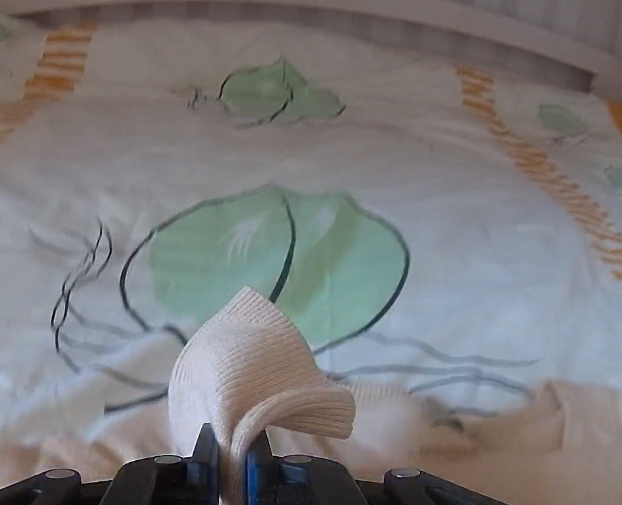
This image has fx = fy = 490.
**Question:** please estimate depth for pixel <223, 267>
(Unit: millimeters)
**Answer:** roughly 381 mm

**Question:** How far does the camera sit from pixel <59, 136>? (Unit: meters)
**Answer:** roughly 0.585 m

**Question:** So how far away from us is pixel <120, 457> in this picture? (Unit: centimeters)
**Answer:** roughly 20.9 cm

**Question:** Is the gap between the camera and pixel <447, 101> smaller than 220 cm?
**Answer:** yep

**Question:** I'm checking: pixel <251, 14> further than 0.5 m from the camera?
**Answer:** yep

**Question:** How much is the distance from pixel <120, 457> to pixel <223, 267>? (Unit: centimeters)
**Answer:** roughly 19.5 cm

